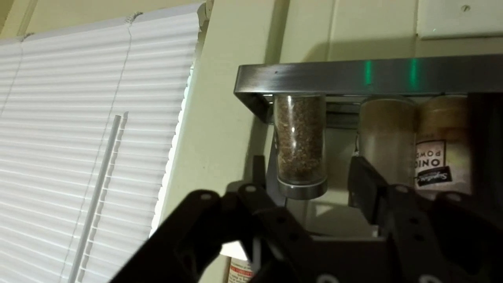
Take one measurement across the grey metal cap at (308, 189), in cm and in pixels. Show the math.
Actual span ≈ 4.2 cm
Edge pixels: (279, 189), (327, 189)
Span in the image = 327 - 279 = 48 px
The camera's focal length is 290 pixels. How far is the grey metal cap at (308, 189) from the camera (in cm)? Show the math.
Distance from the camera = focal length · actual span / span in the image = 290 · 4.2 / 48 = 25.4 cm
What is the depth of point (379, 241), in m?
0.095
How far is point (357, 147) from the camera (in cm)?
24.2
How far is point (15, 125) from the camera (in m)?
0.655
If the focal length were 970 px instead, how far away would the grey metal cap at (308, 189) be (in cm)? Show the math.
Distance from the camera = focal length · actual span / span in the image = 970 · 4.2 / 48 = 84.9 cm
